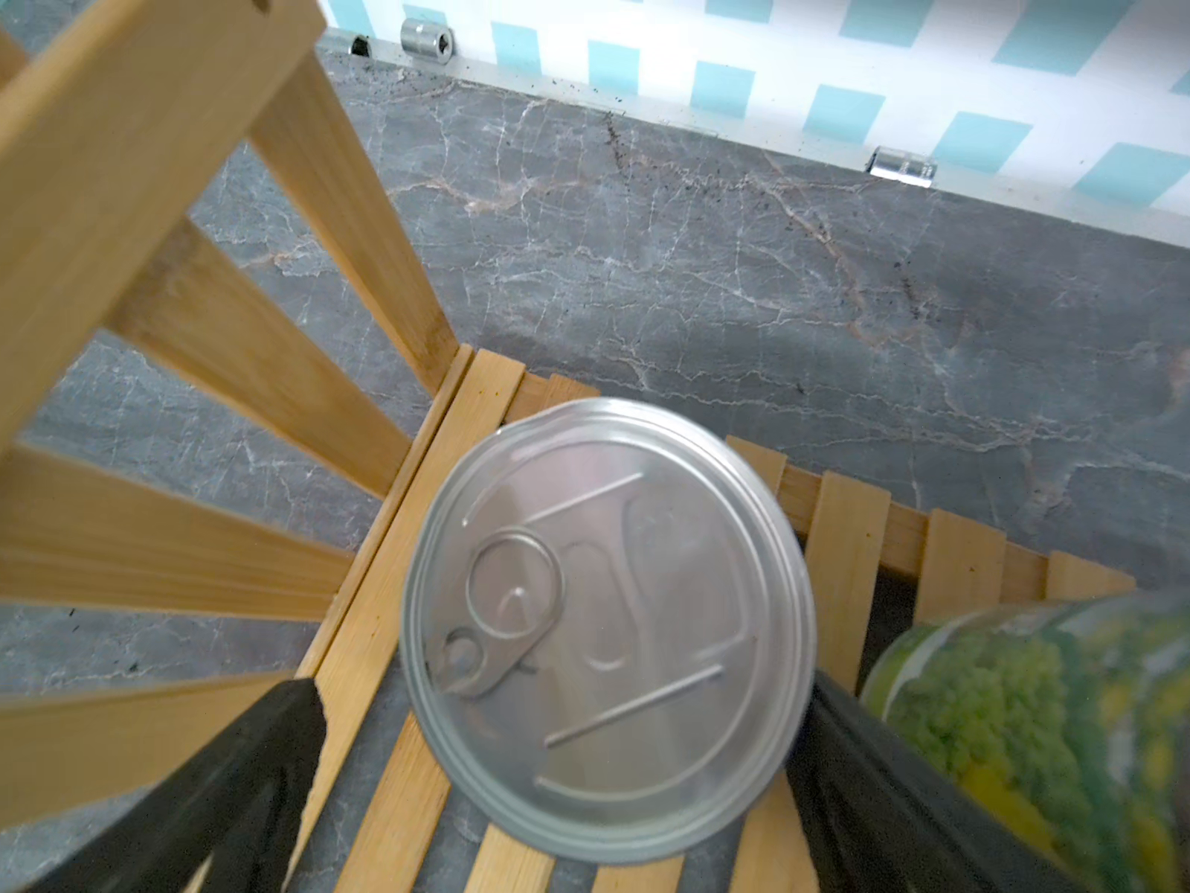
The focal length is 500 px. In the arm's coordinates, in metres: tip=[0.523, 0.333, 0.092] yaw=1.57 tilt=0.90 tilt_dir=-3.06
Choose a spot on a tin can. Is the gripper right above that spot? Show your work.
Tin can: at (607, 609)
Where the gripper would land: (552, 717)
Error right in the image ≈ 0.011 m
Error up in the image ≈ 0.018 m
Image right, in the arm's axes = (cos(yaw), sin(yaw)) = (cos(1.57), sin(1.57)) = (0.001, 1.000)
Image up, in the arm's axes = (-sin(yaw), cos(yaw)) = (-1.000, 0.001)
Move = error right × image right + error up × image up = 0.011 × (0.001, 1.000) + 0.018 × (-1.000, 0.001) = (-0.018, 0.011) m
Target = tip + move = (0.523, 0.333) + (-0.018, 0.011) = (0.505, 0.344) m
Length of the move = √((-0.018)² + 0.011²) = 0.021 m
Lined up (within 0.02 m)? 0.021 ≥ 0.02, so no
